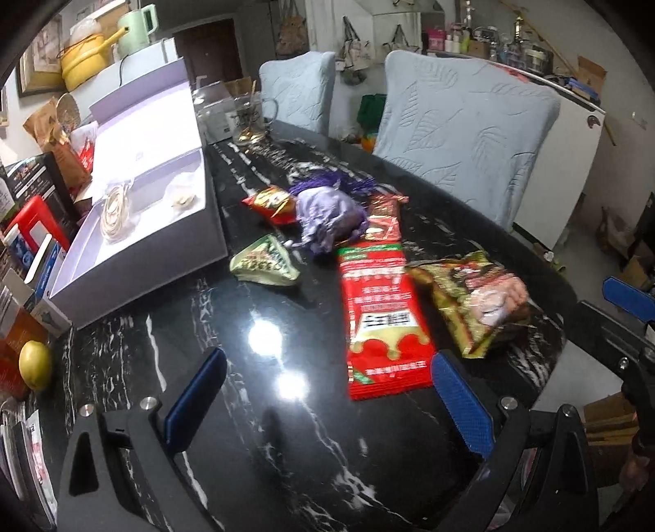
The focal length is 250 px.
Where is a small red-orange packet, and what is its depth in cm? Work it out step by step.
Position in the image: (272, 203)
Edge pixels: (264, 217), (285, 190)
Size in pixels = √((285 − 264)² + (217 − 190)²) = 34 px
Physical size ≈ 3.4 cm
Distance from the camera = focal length × physical size / size in pixels = 250 × 3.4 / 34 = 25.0 cm
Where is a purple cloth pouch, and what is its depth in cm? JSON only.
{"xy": [328, 217], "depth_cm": 20.4}
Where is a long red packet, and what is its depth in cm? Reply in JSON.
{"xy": [381, 315], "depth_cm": 16.5}
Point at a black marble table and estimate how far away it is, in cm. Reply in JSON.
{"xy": [261, 458], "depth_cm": 11.7}
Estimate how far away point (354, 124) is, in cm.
197.4
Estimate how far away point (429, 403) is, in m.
0.131
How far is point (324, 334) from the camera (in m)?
0.172
